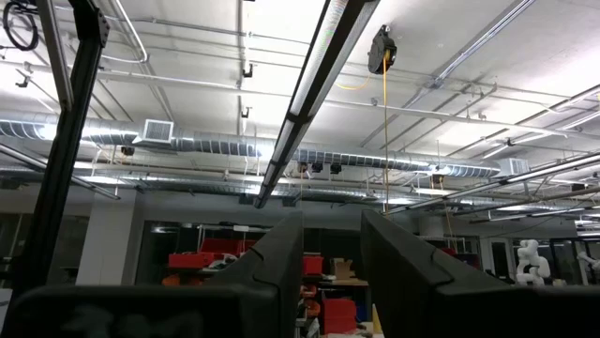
the point at (x=297, y=248)-the point at (x=580, y=28) closer to camera	The point at (x=297, y=248).
distance camera to the point at (x=308, y=220)	5.5 metres.
more remote of the point at (x=176, y=264) and the point at (x=511, y=124)	The point at (x=511, y=124).
